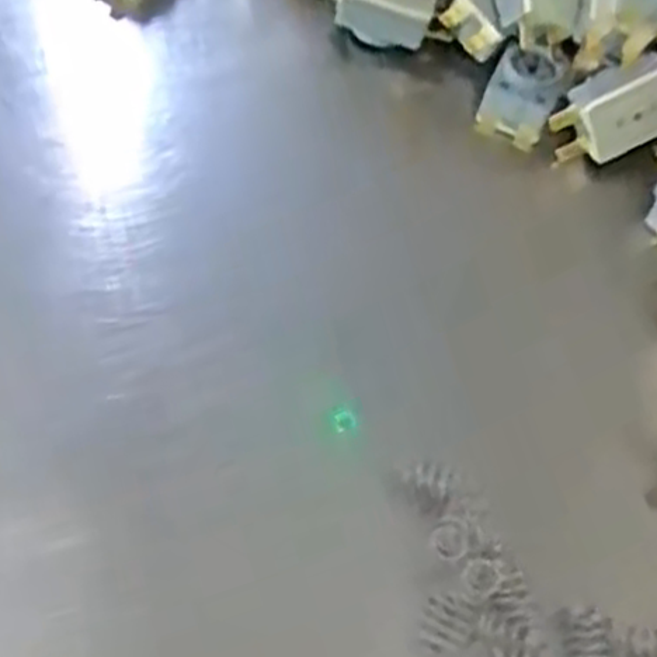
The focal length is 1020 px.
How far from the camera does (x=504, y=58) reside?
416 millimetres

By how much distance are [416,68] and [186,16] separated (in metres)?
0.099

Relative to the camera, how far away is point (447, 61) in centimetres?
43.2

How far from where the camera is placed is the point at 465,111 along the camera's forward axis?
433 mm

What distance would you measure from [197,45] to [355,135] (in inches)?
2.97

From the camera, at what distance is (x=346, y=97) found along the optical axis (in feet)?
1.423

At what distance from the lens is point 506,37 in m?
0.411

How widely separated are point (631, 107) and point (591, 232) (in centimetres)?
5.0

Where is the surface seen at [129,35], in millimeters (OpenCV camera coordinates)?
(-81, -119, 415)

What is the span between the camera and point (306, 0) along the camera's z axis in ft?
1.456

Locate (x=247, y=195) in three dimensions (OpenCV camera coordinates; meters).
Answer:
(-0.036, -0.059, 0.455)

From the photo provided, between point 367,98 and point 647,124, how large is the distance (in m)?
0.114

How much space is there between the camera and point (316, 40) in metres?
0.435

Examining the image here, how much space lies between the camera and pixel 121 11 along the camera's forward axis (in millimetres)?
430

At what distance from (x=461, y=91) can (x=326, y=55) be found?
0.193ft

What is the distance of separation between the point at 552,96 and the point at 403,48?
0.066 m

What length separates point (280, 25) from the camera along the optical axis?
438 millimetres

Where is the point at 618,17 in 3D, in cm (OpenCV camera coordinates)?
(10.9, -11.7, 39.3)
